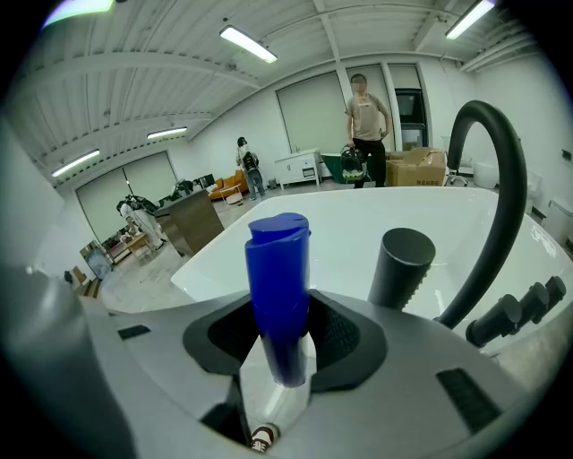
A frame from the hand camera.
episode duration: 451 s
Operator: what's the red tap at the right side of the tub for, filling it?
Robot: The tap is black, not red.
Operator: which one is more distant pixel (214, 185) or pixel (243, 227)
Format: JSON
Robot: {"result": "pixel (214, 185)"}
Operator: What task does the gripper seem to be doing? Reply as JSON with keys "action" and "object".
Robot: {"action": "holding or moving", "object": "blue cylindrical item"}
Operator: 1 m — is pixel (394, 145) closer than that to the camera? Format: JSON
Robot: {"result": false}
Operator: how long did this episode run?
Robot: The episode ran for 451 s.
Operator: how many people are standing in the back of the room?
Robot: Two people are standing in the back of the room.
Operator: In this image, is pixel (246, 127) over 1 m away from the camera? Format: JSON
Robot: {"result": true}
Operator: Tell which is farther away: pixel (391, 152) or the blue bottle at (279, 288). Format: JSON
Robot: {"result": "pixel (391, 152)"}
